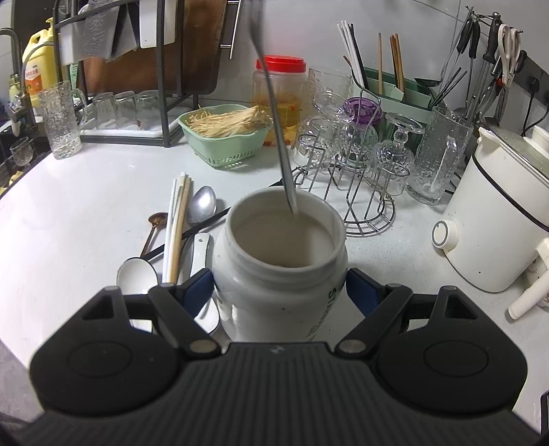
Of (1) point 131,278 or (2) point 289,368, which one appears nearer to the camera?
(2) point 289,368

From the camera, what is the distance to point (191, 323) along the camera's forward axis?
0.065m

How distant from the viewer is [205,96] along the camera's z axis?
0.537 metres

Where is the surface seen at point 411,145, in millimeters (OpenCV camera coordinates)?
(221, -109, 370)

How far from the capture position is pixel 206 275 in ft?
0.402

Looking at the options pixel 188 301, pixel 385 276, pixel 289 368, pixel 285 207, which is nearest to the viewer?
pixel 289 368

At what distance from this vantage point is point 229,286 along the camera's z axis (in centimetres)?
11.5

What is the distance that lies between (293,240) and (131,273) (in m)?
0.172

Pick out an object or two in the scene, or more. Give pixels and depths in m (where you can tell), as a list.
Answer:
- glass lid [517, 145]
- white ceramic spoon [137, 273]: 0.221 m
- steel spoon [201, 208]: 0.294 m
- thin metal handle [275, 117]
- white wide-mouthed ceramic jar [280, 268]
- small brown spoon [156, 219]: 0.293 m

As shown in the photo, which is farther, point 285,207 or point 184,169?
point 184,169

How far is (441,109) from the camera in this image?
1.104ft

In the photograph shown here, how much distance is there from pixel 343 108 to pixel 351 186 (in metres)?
0.121

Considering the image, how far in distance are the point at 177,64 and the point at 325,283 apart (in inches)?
18.59

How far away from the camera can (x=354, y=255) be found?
0.947 ft

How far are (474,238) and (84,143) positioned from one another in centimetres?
72.6

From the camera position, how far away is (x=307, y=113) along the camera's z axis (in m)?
0.432

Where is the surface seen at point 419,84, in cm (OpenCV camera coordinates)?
(28.5, -25.6, 40.8)

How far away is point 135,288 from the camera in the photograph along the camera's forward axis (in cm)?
21.7
